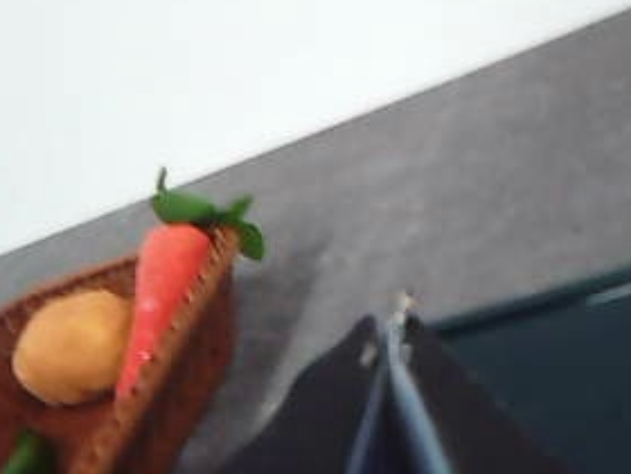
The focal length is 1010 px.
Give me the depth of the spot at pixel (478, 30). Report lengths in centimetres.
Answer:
Maybe 74.3 centimetres.
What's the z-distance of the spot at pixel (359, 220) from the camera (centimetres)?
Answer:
It's about 66.6 centimetres away.
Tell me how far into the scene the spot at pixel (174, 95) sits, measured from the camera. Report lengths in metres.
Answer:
Around 0.845 metres.
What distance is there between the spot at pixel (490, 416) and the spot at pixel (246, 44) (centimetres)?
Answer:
Close to 72.3 centimetres.
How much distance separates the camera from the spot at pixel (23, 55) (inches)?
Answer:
About 33.9 inches.
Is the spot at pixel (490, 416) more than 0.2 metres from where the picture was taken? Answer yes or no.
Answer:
no
